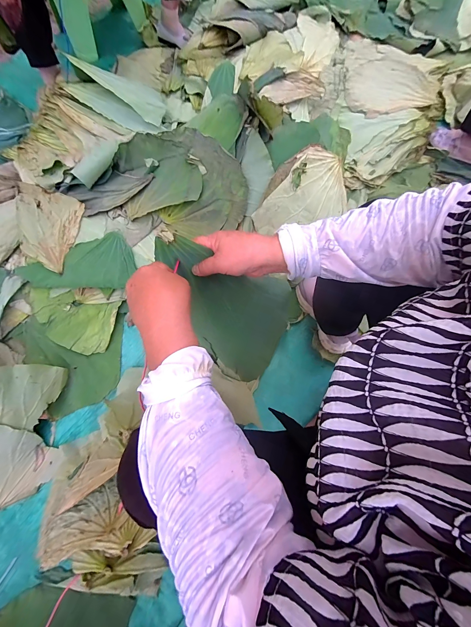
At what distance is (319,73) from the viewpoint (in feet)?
3.263

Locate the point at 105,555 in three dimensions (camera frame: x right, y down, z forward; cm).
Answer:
(-20.2, 37.6, 41.3)

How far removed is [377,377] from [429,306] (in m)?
0.092

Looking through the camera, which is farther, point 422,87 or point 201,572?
point 422,87

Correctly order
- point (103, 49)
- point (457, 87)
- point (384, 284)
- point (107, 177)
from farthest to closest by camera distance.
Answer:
point (103, 49) > point (457, 87) > point (107, 177) > point (384, 284)

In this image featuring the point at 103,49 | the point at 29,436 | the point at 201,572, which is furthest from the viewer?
the point at 103,49

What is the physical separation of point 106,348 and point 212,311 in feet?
1.423

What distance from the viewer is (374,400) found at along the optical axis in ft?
0.583

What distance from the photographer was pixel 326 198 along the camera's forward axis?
0.749 meters

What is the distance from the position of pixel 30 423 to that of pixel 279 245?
0.697 meters

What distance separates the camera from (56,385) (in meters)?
0.649

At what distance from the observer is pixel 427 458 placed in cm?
15.0

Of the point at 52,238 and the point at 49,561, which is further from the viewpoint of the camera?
the point at 52,238

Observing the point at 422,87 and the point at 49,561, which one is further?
the point at 422,87

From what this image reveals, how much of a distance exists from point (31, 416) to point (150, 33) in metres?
1.490

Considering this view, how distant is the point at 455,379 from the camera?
173 mm

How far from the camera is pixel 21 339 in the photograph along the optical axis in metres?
0.686

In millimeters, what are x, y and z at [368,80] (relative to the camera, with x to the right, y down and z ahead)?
(473, -826, 942)

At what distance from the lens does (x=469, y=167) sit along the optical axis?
3.027 feet

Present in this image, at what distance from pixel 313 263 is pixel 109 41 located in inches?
59.41

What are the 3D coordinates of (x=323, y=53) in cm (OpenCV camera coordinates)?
(34.3, -101.9, 104.1)

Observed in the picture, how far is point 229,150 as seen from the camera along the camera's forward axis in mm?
681

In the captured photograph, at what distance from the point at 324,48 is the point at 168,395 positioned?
1.432 meters
